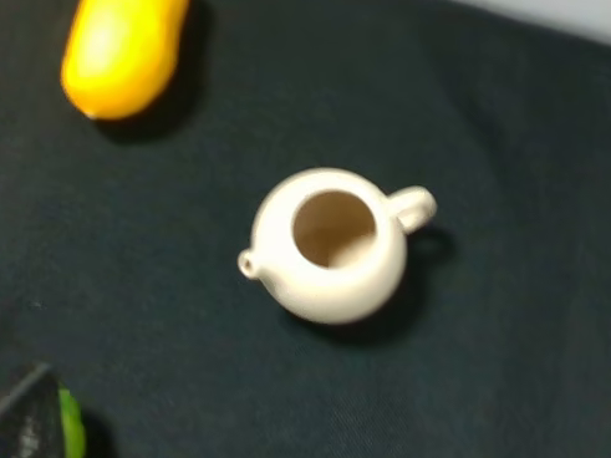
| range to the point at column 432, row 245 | 479 mm. |
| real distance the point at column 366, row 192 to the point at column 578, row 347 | 166 mm. |
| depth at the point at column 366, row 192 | 428 mm. |
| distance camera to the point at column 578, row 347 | 463 mm. |
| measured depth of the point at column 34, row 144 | 480 mm. |
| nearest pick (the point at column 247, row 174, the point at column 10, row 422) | The point at column 10, row 422. |
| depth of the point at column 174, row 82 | 504 mm. |
